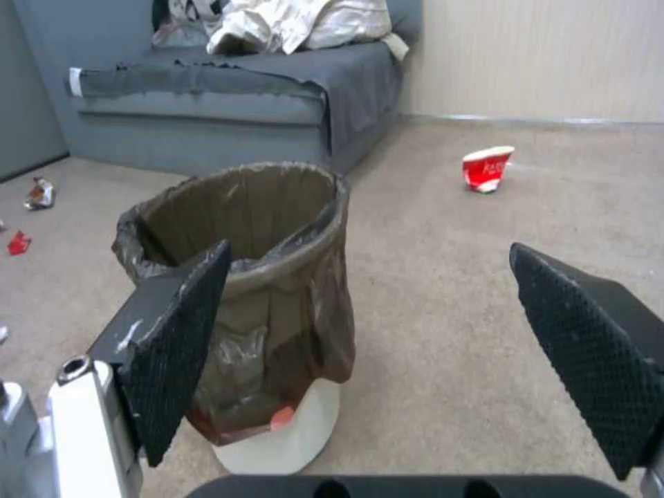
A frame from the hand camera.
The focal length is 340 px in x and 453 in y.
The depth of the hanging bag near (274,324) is 321 mm.
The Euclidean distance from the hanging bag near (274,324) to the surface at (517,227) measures 702 mm.
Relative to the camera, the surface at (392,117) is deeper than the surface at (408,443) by 1034 mm.
